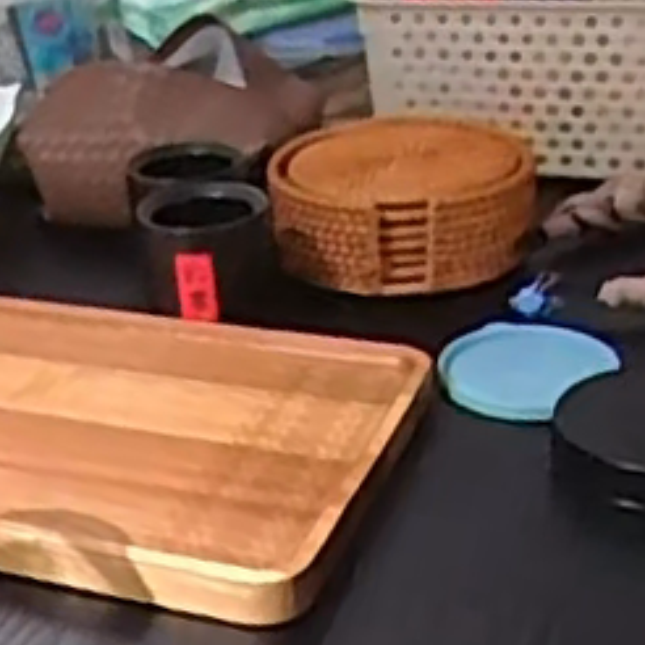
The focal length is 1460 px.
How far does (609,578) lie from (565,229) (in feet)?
0.973

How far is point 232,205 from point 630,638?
0.318 metres

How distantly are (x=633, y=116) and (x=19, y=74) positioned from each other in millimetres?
394

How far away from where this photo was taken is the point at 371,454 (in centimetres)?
61.7

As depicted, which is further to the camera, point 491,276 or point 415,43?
point 415,43

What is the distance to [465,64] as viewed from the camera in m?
0.907

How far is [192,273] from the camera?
720mm

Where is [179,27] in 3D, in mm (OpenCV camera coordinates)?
(-92, -190, 933)

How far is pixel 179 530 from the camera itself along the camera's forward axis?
57.8cm

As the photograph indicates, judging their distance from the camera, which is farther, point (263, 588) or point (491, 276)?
point (491, 276)

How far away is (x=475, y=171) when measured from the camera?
0.779 meters

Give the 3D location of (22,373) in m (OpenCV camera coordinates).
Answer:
(-0.148, 0.025, 0.709)

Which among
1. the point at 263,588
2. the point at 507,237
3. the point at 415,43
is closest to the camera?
the point at 263,588

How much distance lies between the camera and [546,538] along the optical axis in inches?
23.06

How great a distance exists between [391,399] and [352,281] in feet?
0.430

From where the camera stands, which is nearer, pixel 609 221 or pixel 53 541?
pixel 53 541

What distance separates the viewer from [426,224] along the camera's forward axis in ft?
2.507

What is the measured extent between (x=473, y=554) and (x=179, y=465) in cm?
12.9

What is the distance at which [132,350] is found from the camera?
0.713 metres

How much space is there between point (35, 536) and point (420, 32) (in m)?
0.465

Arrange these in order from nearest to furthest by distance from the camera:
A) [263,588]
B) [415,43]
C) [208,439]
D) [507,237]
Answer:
[263,588]
[208,439]
[507,237]
[415,43]

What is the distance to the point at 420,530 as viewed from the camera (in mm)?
586

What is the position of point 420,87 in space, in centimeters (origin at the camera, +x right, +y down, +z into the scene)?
(6.1, -14.8, 92.5)
